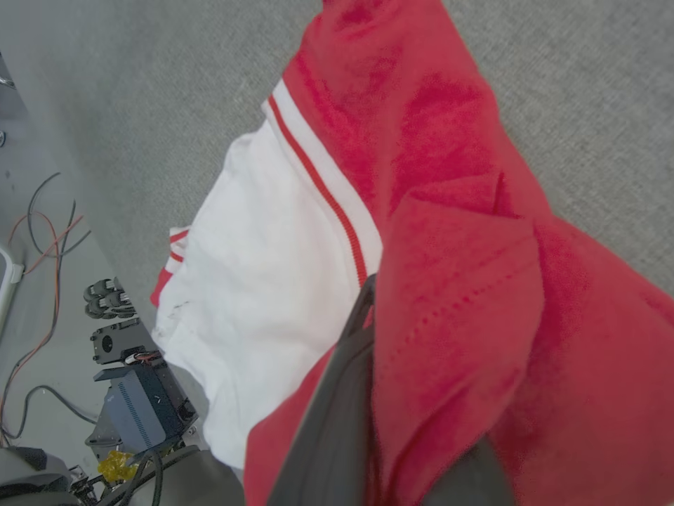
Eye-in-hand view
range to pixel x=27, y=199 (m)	1.048
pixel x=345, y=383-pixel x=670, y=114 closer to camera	pixel x=345, y=383
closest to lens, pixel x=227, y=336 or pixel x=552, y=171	pixel x=552, y=171
